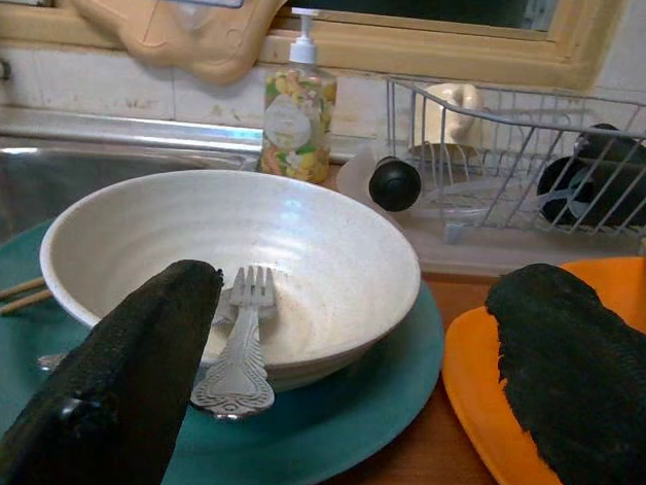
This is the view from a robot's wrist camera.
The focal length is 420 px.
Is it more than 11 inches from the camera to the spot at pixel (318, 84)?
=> yes
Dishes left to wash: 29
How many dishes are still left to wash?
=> 29 dishes
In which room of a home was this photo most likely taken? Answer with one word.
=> Kitchen
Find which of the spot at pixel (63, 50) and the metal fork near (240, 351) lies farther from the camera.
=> spot at pixel (63, 50)
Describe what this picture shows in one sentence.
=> A white bowl and a silver fork rest on a teal plate beside an orange dish, with a sink, a pump bottle and a wire rack behind them and two dark gripper fingers in front.
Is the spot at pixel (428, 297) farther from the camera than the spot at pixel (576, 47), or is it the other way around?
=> spot at pixel (576, 47)
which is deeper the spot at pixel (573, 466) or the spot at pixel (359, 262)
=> spot at pixel (359, 262)
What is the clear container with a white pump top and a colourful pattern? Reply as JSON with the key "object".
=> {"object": "soap dispenser bottle"}
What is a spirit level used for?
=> It is used to check whether a surface is perfectly horizontal or vertical.
